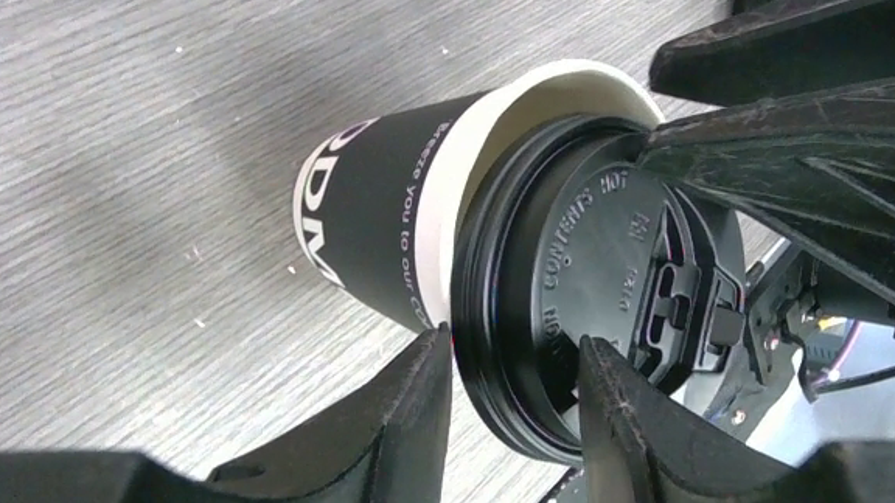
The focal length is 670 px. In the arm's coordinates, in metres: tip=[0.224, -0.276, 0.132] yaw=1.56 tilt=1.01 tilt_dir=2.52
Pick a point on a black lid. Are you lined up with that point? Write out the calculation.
Black lid: at (585, 249)
Spot straight below the gripper: (512, 345)
Offset right in the image ≈ 0.014 m
Offset up in the image ≈ 0.021 m
Image right, in the arm's axes = (cos(yaw), sin(yaw)) = (cos(1.56), sin(1.56)) = (0.011, 1.000)
Image up, in the arm's axes = (-sin(yaw), cos(yaw)) = (-1.000, 0.011)
Move = offset right · image right + offset up · image up = 0.014 · (0.011, 1.000) + 0.021 · (-1.000, 0.011) = (-0.021, 0.014) m
Target = tip + move = (0.224, -0.276) + (-0.021, 0.014) = (0.203, -0.262) m
Distance to move = √((-0.021)² + 0.014²) = 0.025 m
Lined up (within 0.02 m)? 0.025 ≥ 0.02, so no
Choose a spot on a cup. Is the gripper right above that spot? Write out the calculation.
Cup: at (393, 174)
Spot straight below the gripper: (512, 345)
Offset right in the image ≈ -0.008 m
Offset up in the image ≈ 0.038 m
Image right, in the arm's axes = (cos(yaw), sin(yaw)) = (cos(1.56), sin(1.56)) = (0.011, 1.000)
Image up, in the arm's axes = (-sin(yaw), cos(yaw)) = (-1.000, 0.011)
Move = offset right · image right + offset up · image up = -0.008 · (0.011, 1.000) + 0.038 · (-1.000, 0.011) = (-0.038, -0.008) m
Target = tip + move = (0.224, -0.276) + (-0.038, -0.008) = (0.186, -0.284) m
Distance to move = √((-0.038)² + (-0.008)²) = 0.039 m
Lined up (within 0.02 m)? 0.039 ≥ 0.02, so no
